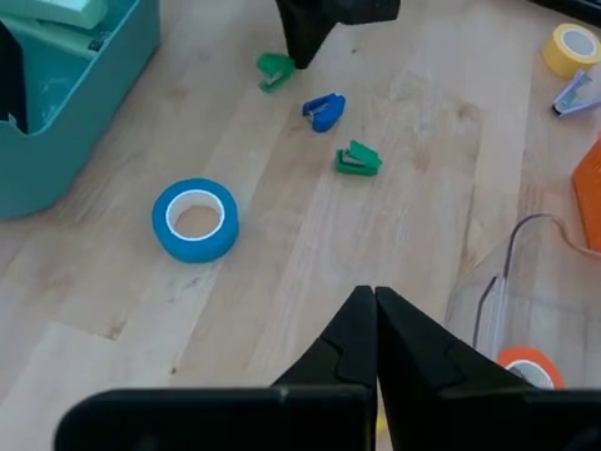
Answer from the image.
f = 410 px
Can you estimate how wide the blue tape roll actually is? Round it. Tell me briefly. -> Maybe 0.06 metres.
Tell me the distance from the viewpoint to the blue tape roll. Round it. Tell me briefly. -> Maybe 0.31 metres.
